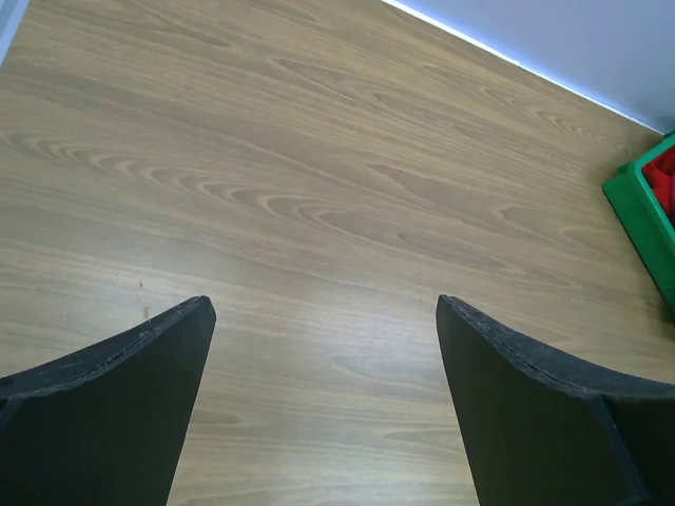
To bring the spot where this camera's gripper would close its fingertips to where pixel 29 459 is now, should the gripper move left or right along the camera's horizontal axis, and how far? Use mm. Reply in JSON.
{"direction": "left", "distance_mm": 42}

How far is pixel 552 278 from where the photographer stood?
0.540m

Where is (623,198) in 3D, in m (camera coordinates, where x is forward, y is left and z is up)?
(0.583, -0.405, 0.086)

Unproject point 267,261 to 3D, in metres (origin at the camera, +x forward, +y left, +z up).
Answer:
(0.413, 0.073, -0.003)

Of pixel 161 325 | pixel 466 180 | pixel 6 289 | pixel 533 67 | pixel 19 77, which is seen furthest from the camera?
pixel 533 67

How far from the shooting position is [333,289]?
0.431m

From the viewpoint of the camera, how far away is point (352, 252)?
1.468 feet

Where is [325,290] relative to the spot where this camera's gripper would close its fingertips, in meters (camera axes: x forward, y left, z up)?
(0.278, 0.010, -0.016)

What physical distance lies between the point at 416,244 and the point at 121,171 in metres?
0.313

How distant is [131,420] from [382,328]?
364 millimetres

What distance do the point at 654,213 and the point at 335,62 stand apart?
0.466 m

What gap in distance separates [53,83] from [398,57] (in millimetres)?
380

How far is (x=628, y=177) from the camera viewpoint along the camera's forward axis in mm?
564

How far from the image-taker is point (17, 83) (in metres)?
0.365

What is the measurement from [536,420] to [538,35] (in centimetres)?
63.5

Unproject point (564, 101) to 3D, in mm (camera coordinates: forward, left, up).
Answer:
(617, -339, 237)

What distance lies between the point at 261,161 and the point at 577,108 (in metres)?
0.502

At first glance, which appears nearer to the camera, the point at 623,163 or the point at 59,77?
the point at 59,77

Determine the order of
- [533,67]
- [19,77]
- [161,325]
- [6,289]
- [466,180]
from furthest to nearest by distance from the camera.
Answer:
[533,67] > [466,180] > [19,77] > [6,289] > [161,325]

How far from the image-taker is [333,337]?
0.421m

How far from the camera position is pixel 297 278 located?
420mm

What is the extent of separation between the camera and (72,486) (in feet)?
0.241

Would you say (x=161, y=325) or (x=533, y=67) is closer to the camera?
(x=161, y=325)

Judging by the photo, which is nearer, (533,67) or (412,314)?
(412,314)

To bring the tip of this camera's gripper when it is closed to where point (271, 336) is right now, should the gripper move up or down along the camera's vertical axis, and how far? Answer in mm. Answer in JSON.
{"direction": "down", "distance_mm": 59}

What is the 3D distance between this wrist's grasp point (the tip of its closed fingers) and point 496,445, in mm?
74

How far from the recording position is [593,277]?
1.860 ft
